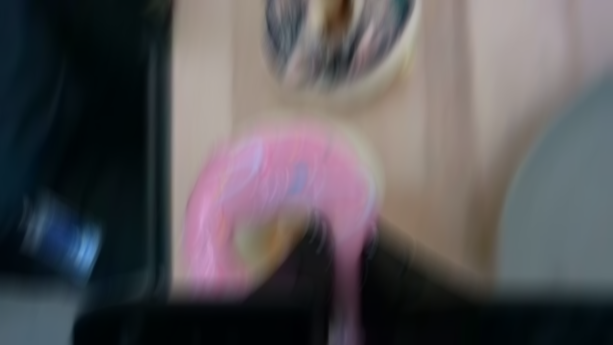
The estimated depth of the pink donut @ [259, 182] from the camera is 98 millimeters.
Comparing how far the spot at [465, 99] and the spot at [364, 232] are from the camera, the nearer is the spot at [364, 232].
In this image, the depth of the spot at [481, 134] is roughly 154 millimeters.
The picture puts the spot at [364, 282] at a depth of 77 millimeters.
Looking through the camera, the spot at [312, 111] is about 178 millimeters away.
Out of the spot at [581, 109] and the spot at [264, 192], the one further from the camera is the spot at [581, 109].
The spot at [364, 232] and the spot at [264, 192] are 33 millimeters apart.
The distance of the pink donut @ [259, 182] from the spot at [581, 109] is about 142 millimeters.
